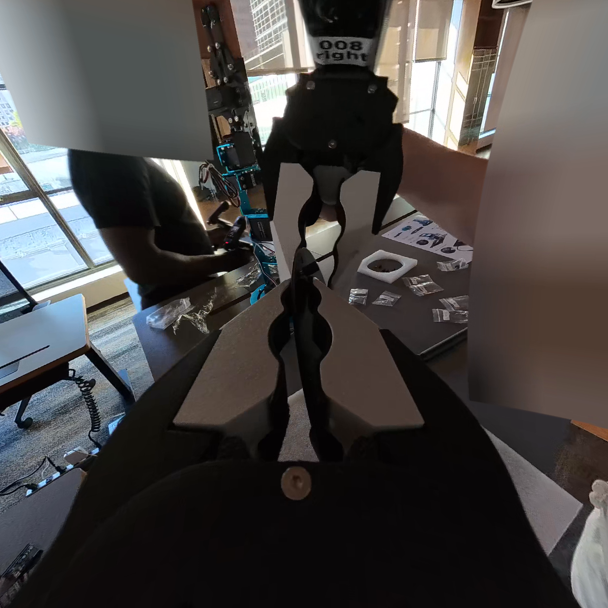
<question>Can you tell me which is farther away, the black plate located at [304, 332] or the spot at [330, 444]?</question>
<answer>the spot at [330, 444]</answer>
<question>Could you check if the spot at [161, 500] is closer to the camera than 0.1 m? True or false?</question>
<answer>true</answer>
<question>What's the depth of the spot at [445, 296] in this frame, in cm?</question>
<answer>54.1 cm</answer>
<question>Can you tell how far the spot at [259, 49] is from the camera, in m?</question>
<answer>3.107 m</answer>
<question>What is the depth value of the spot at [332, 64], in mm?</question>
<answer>161 mm</answer>
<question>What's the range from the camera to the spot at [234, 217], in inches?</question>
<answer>75.2 in</answer>
